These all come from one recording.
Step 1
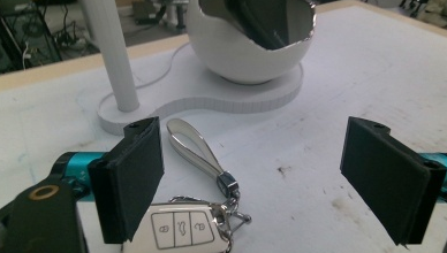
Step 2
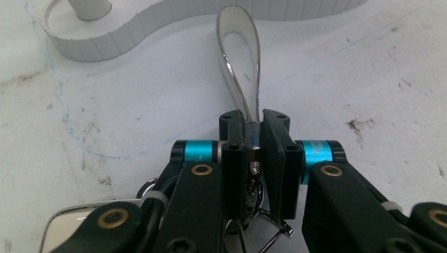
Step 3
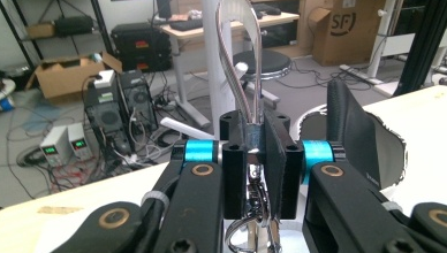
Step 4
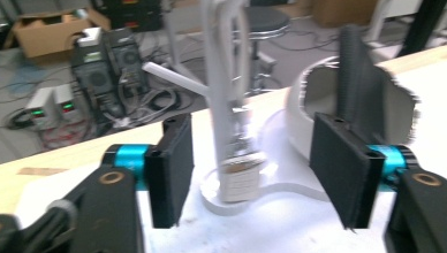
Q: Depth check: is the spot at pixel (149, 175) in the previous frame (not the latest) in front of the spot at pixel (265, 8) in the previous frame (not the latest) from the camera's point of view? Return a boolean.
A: True
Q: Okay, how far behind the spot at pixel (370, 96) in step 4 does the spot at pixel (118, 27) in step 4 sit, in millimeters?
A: About 2180 millimetres.
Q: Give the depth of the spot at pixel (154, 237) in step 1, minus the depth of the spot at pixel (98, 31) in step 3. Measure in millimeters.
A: -2348 millimetres.
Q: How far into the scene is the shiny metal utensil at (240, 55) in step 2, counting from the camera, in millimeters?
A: About 141 millimetres.
